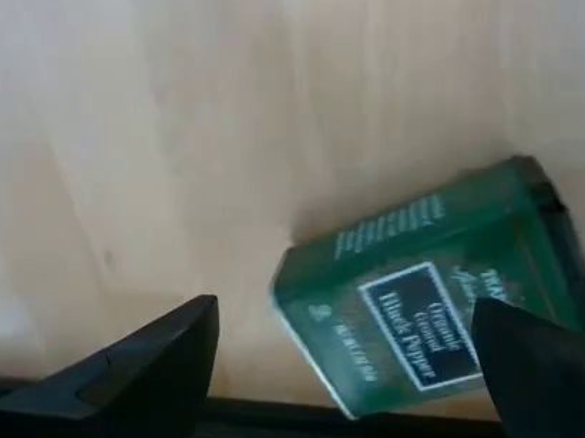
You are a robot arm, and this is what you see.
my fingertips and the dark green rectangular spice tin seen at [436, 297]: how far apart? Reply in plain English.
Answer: From the fingertips, the distance to the dark green rectangular spice tin seen at [436, 297] comes to 3.1 centimetres.
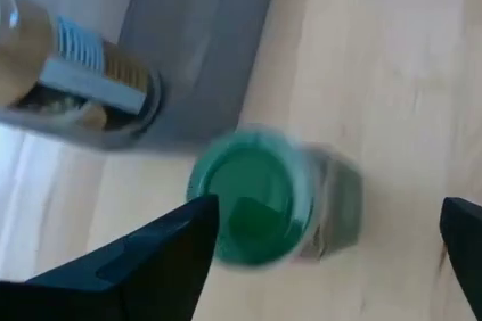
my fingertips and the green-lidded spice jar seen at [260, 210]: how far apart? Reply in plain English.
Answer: From the fingertips, the distance to the green-lidded spice jar seen at [260, 210] comes to 1.9 centimetres.
